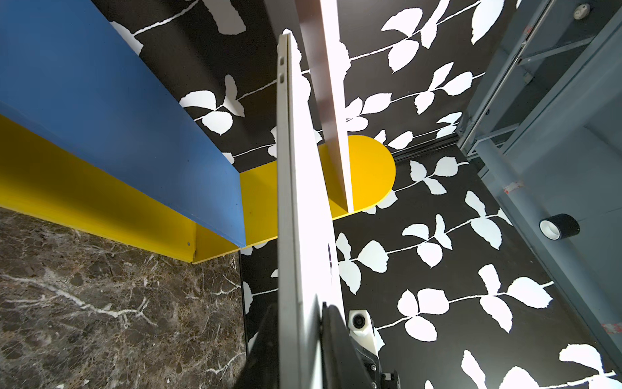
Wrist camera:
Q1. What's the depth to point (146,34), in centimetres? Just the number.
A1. 40.8

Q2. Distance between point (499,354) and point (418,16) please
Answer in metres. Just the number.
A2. 0.855

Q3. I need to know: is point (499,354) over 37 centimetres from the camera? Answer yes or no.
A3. yes

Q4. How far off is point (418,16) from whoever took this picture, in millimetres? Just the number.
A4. 505

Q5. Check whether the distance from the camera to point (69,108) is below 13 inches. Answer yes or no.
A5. yes

